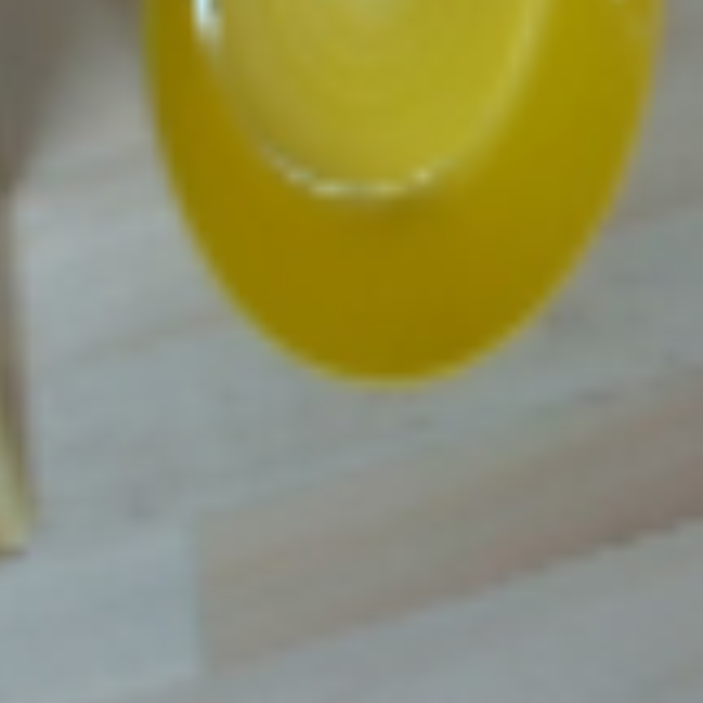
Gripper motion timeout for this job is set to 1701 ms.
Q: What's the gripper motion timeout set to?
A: The gripper motion timeout is 1701 ms.
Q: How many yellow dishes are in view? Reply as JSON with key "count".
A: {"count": 1}
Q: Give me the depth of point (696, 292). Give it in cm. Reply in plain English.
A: The distance from the camera to point (696, 292) comes out to 44.1 cm.
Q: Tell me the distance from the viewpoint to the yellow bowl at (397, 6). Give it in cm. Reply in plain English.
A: Looking through the camera, the yellow bowl at (397, 6) is about 40.4 cm away.
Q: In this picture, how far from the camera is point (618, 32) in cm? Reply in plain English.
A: The estimated depth of point (618, 32) from the camera is 38.6 cm.
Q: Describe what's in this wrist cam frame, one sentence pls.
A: A blurry close-up of a round yellow dish, cut off by the top of the frame, on a pale wood-plank surface, with part of a tan object at the left edge.
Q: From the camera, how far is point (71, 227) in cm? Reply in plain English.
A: Seen from the camera, point (71, 227) lies at a depth of 40.2 cm.
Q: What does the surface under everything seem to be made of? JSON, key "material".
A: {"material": "wood"}
